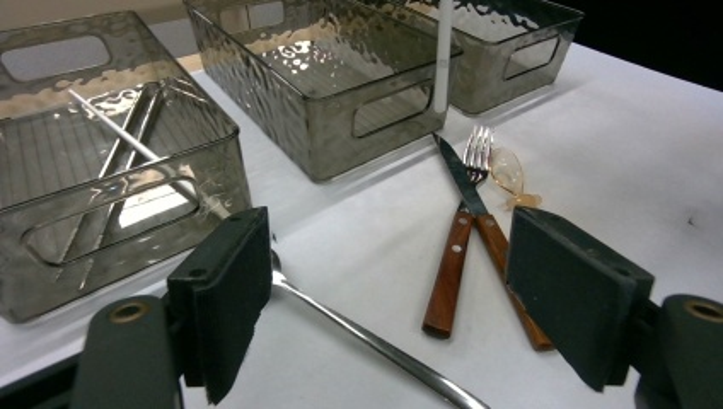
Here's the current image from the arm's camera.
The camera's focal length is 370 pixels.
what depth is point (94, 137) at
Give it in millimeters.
335
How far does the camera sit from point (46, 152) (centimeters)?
31.8
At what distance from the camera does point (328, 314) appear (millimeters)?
213
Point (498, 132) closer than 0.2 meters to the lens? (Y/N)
N
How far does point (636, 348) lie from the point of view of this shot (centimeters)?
6.7
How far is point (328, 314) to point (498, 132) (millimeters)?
254
